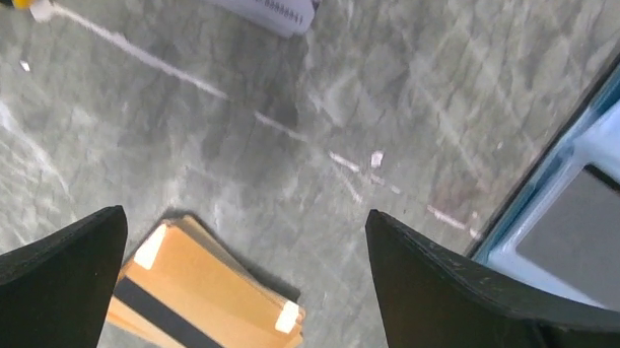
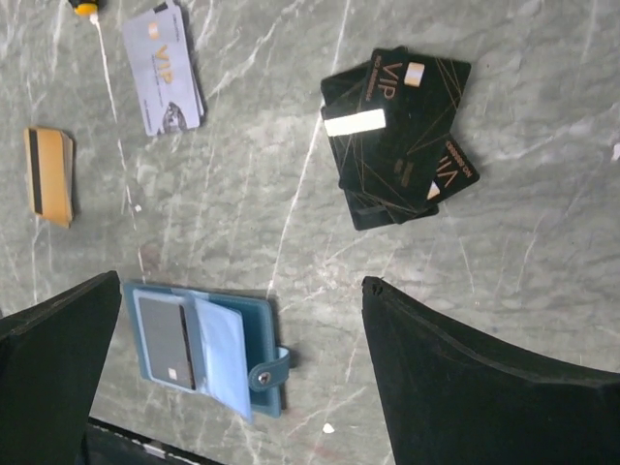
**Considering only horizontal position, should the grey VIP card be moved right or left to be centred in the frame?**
right

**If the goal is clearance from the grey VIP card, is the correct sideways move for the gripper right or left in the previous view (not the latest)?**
left

